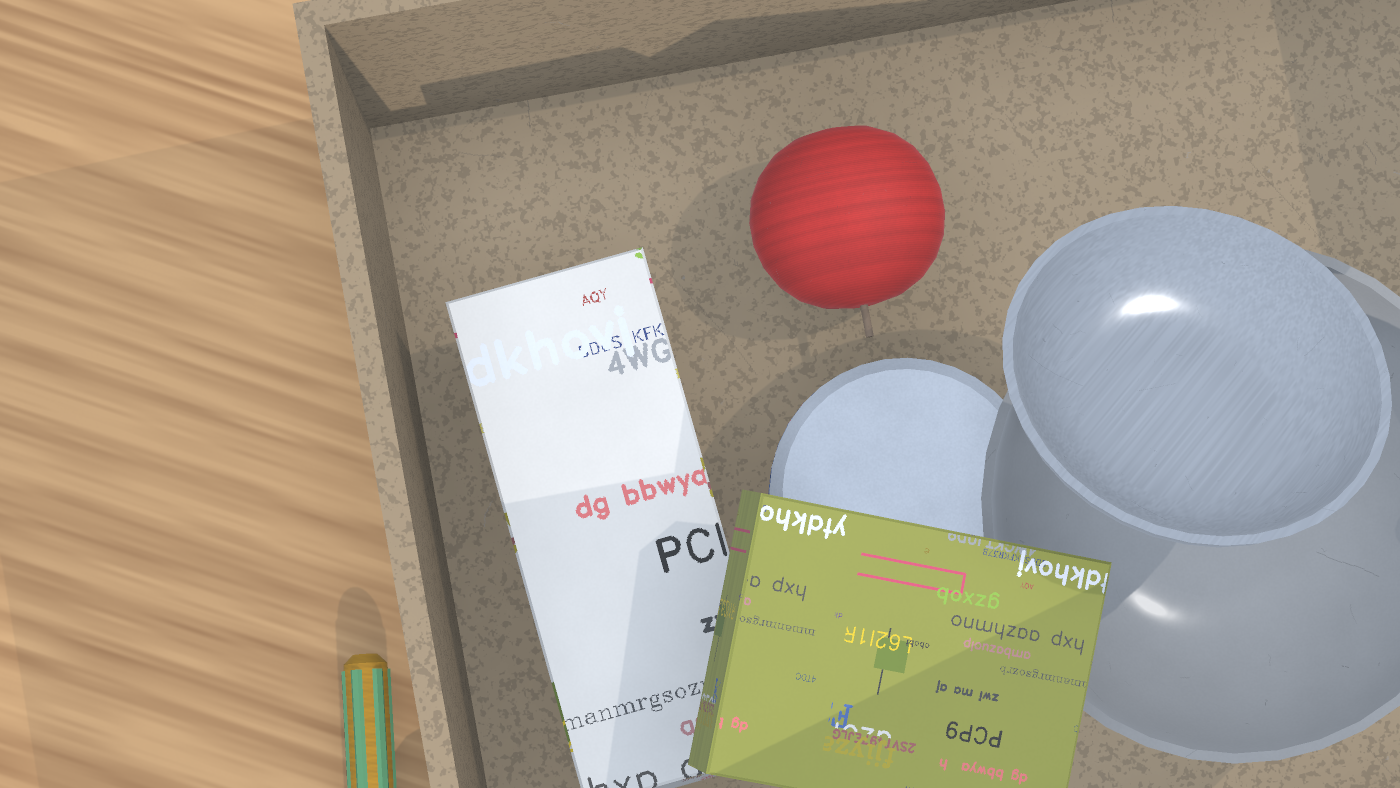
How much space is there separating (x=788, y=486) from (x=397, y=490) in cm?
17.4

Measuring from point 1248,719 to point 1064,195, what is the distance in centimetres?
19.0

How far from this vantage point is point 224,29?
135.5 cm

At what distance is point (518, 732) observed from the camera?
1.33 meters

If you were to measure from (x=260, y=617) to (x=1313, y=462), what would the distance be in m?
0.35

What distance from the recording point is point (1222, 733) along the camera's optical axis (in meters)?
1.25

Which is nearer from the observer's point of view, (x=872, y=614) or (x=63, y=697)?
(x=872, y=614)

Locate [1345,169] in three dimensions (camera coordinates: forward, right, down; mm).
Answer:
(1347, 208, -72)

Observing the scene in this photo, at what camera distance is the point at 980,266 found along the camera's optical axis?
52.89 inches

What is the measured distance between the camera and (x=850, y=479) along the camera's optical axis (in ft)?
4.27

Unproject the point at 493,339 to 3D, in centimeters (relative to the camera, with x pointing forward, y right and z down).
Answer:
(124.8, -6.2, -1.6)

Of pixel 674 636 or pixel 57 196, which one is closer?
pixel 674 636

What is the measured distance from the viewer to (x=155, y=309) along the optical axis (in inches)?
52.95

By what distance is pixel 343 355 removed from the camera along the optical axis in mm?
1343

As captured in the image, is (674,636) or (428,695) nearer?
(428,695)

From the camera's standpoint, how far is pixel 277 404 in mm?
1341

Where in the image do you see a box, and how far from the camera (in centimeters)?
(894, 654), 119.8 centimeters

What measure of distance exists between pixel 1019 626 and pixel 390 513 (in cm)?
18.6
